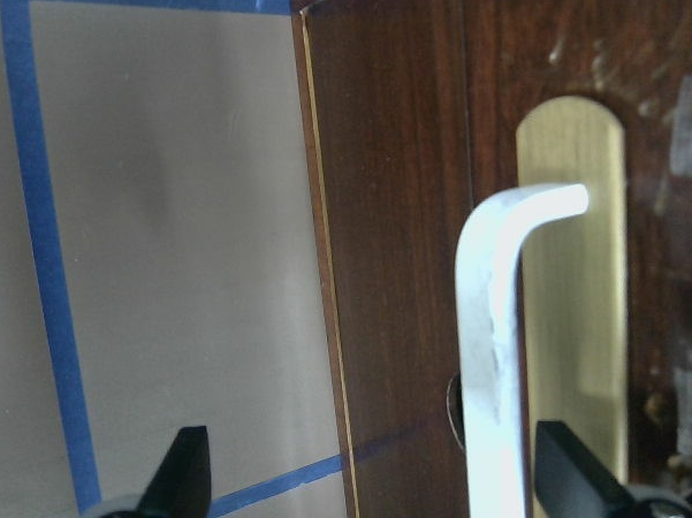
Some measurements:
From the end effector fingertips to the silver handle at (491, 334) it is 5.9 centimeters.
